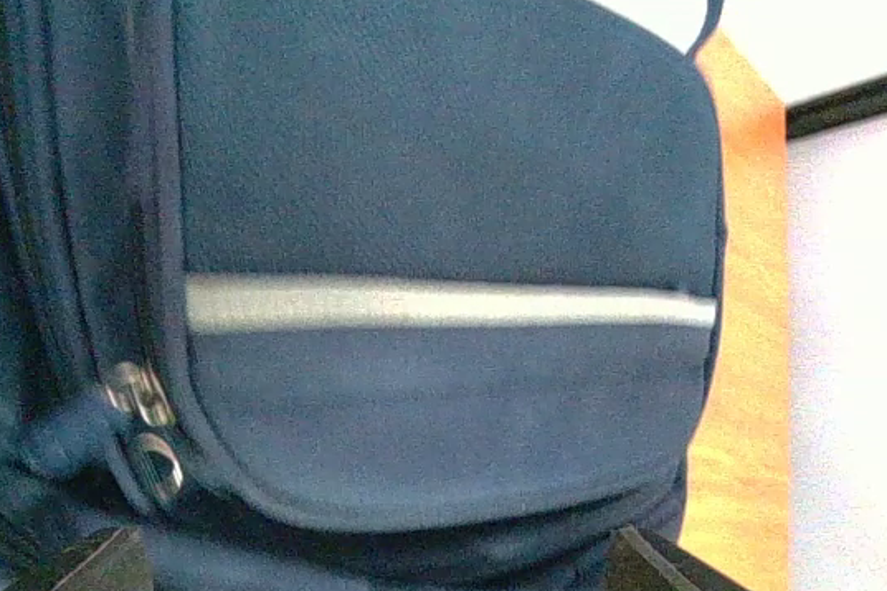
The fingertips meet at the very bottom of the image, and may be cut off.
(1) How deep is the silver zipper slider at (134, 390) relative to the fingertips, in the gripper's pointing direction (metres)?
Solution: ~0.034 metres
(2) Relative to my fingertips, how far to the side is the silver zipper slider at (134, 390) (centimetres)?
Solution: 4.6 centimetres to the left
